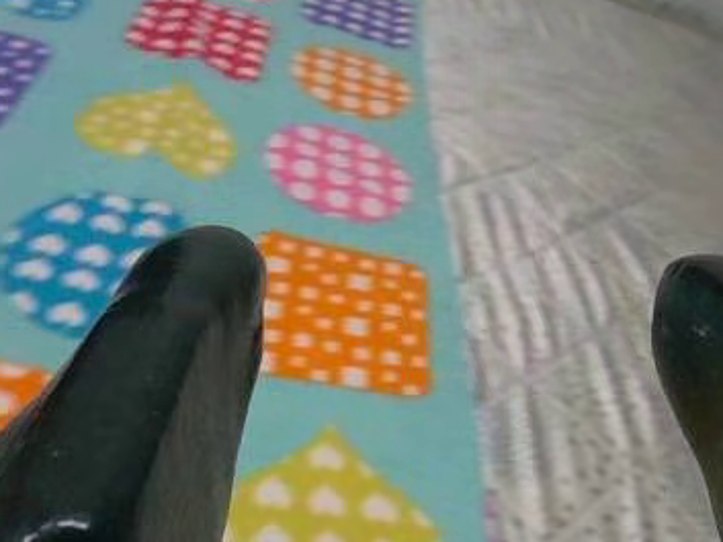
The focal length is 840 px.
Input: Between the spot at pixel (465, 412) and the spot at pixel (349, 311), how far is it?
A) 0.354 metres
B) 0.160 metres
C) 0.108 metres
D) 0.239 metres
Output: C)
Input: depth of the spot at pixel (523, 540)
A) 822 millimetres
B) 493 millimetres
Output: B)
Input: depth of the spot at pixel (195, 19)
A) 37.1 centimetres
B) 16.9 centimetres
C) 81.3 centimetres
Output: C)
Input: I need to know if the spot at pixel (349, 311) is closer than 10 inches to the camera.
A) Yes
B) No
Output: B)
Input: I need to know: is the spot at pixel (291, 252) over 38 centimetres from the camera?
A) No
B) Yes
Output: B)
